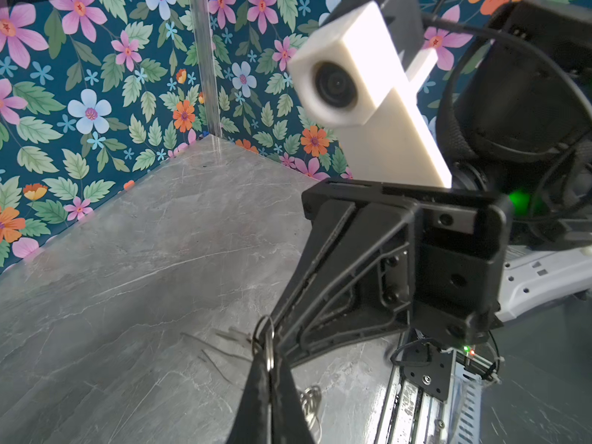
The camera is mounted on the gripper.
Along the camera's viewing axis, the surface at (236, 325) is 0.44 meters out.
The depth of the surface at (148, 200) exceeds that of the surface at (559, 166) by 0.44 meters.
The segment joining the surface at (236, 325) and the surface at (508, 380) has a length of 0.47 meters.
Seen from the camera, the surface at (184, 16) lies at a depth of 0.62 meters.
Comparing how far the surface at (193, 86) and the surface at (511, 110) are from the camera, the nearer is the surface at (511, 110).
The image puts the surface at (508, 380) at a depth of 0.45 meters.
The surface at (193, 86) and the surface at (184, 16) are 0.16 meters apart.
